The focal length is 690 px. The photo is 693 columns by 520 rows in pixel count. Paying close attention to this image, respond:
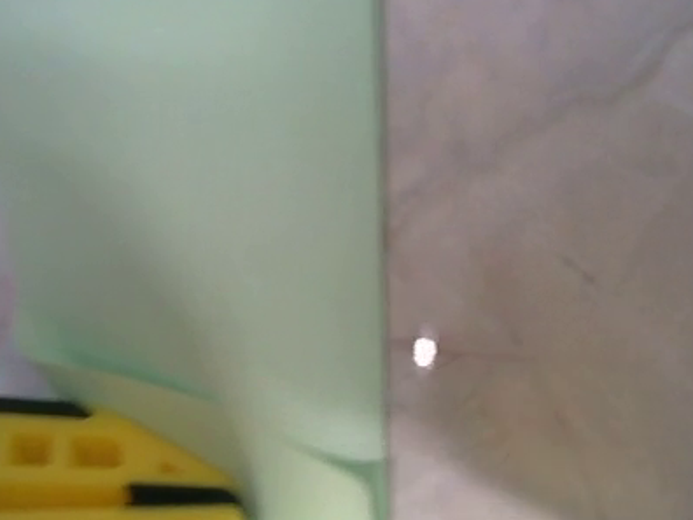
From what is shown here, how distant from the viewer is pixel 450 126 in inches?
3.34

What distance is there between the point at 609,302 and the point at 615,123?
0.066 feet

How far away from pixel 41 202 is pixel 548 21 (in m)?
0.10

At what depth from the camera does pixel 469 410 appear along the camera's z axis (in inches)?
3.81

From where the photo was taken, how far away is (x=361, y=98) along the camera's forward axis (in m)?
0.09

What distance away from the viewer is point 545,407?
9.0cm

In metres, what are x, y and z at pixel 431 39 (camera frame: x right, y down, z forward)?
(0.010, -0.025, 0.082)

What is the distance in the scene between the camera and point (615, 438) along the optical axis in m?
0.09

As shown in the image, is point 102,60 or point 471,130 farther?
point 102,60

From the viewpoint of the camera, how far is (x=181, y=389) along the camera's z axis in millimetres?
131

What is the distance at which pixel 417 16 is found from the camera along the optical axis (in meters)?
0.08

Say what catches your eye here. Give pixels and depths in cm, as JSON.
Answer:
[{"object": "paper", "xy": [193, 149], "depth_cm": 10.8}]

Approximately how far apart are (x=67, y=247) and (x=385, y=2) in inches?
3.32

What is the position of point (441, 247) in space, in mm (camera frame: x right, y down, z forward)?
(12, -1, 91)

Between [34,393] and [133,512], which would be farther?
[34,393]

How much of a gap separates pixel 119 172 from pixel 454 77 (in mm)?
64

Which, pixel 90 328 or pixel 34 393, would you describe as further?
pixel 34 393

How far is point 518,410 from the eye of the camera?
0.304 feet
